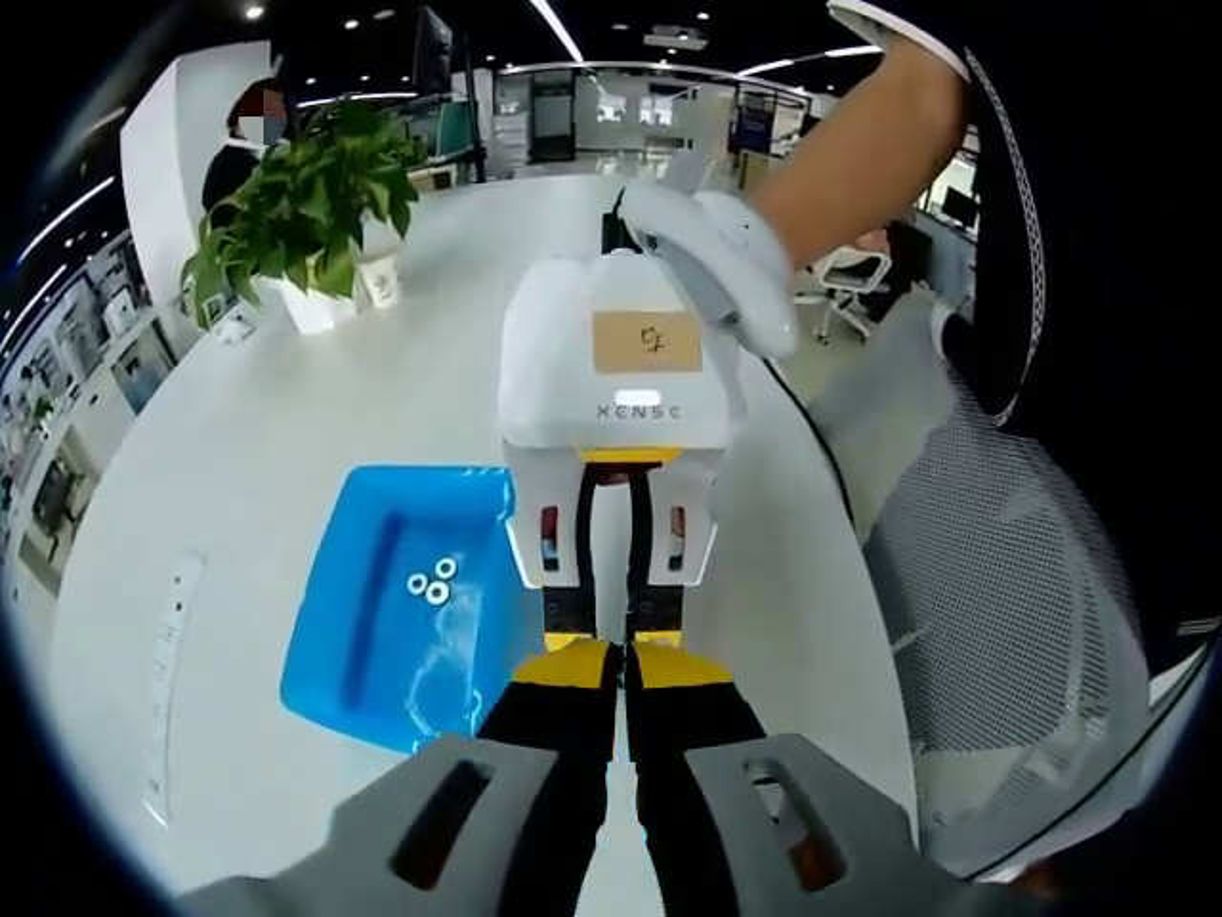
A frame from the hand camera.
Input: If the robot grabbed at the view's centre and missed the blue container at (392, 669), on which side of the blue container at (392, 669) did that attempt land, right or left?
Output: Right
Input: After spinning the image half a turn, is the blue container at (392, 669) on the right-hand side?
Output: Yes
